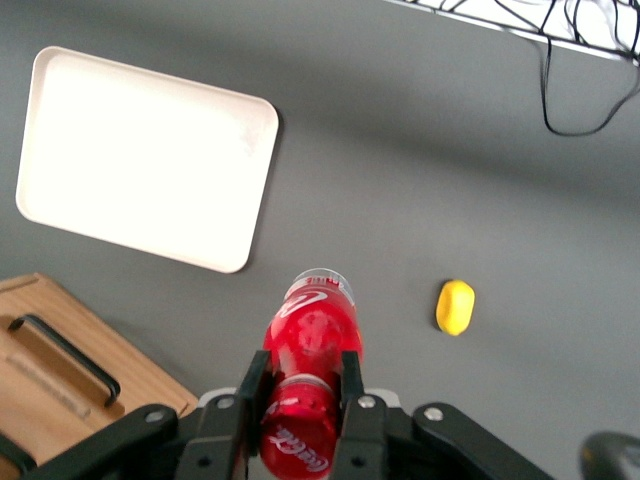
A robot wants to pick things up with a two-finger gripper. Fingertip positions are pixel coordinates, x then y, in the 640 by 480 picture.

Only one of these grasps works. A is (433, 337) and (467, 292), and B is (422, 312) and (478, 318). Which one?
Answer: B

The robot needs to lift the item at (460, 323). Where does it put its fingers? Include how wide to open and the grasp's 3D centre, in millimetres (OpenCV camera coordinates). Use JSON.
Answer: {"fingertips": [[429, 297], [476, 314]], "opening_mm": 76, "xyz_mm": [194, 99, 583]}

